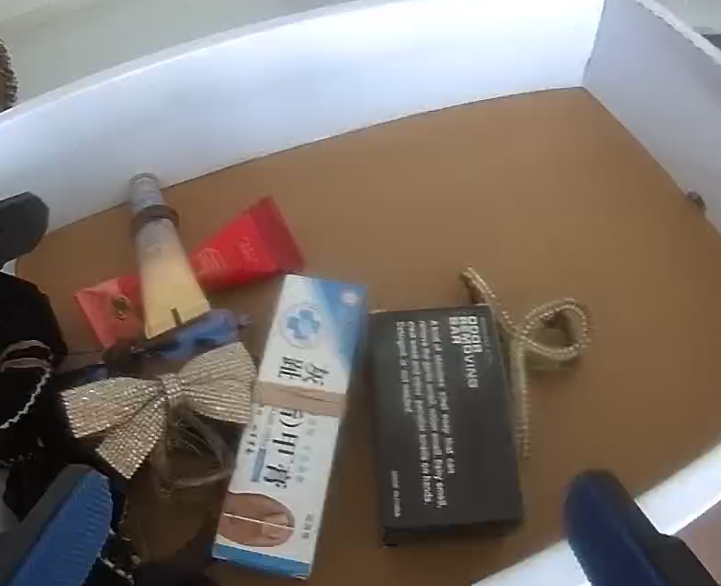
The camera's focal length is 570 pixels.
How far off is pixel (19, 543) from whoever took this picture in cm?
7.4 cm

Need depth of pixel (327, 257) from the camera. Answer in cm.
32.3 cm

How much is the distance from pixel (521, 70) to pixel (122, 101) in cm?
26.9 cm

